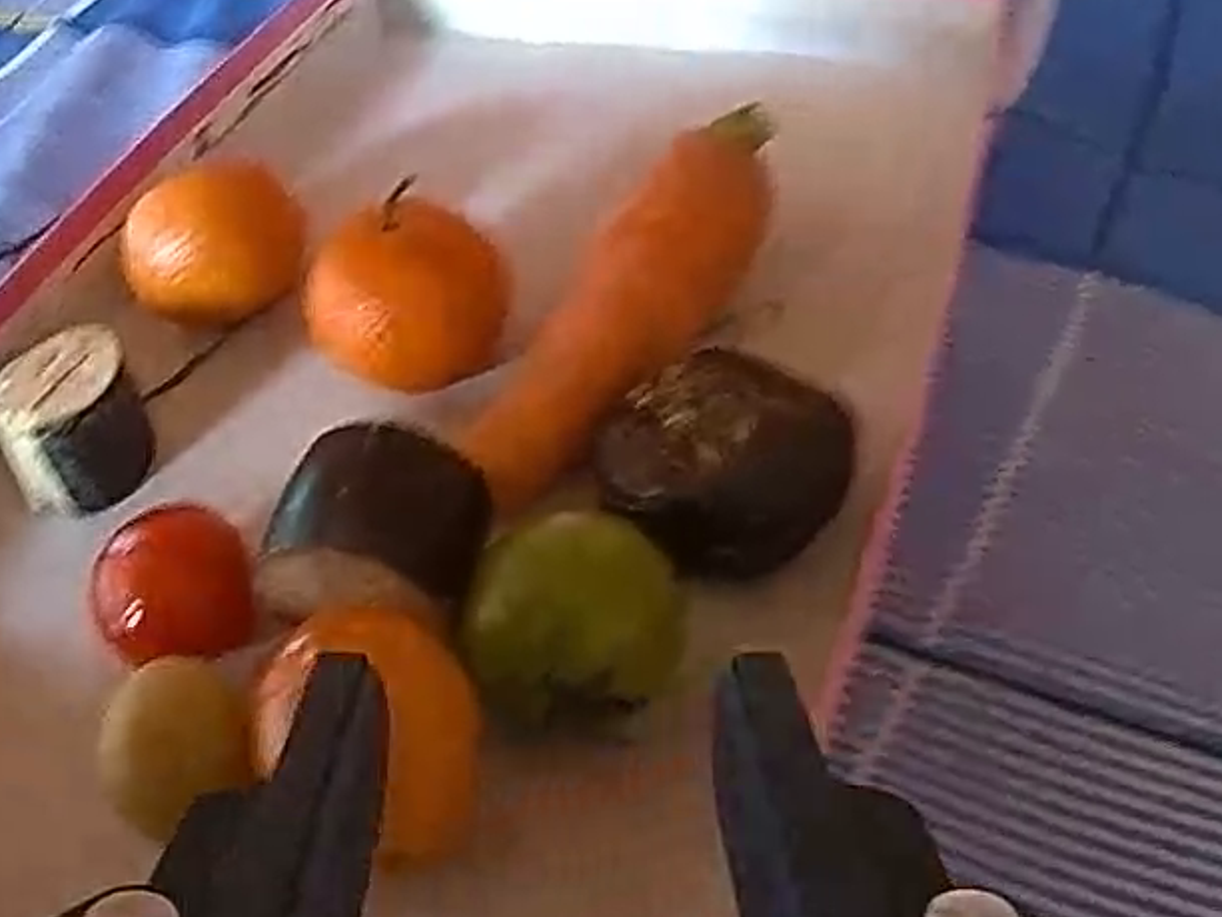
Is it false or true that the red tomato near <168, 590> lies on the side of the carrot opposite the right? true
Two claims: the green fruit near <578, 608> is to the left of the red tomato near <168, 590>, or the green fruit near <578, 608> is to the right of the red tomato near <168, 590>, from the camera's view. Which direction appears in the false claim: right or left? left
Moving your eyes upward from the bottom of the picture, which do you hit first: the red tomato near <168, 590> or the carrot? the red tomato
